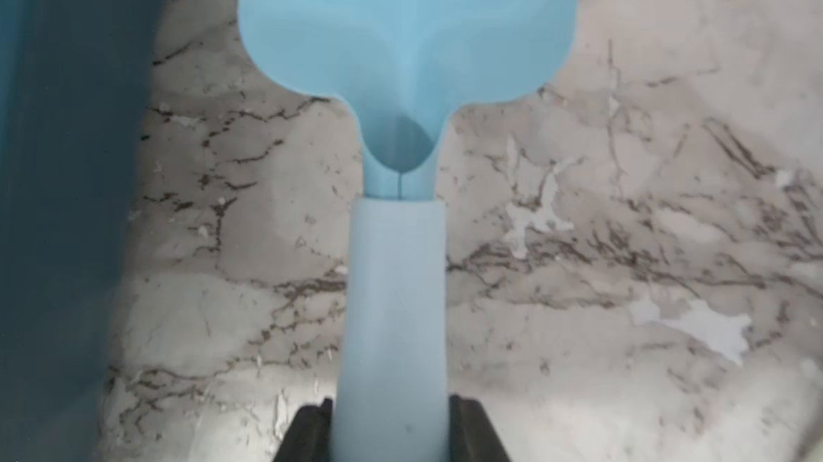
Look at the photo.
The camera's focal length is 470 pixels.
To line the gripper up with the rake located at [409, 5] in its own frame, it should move 1 cm right and 7 cm up.
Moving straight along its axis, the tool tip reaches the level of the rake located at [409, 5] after 3 cm.
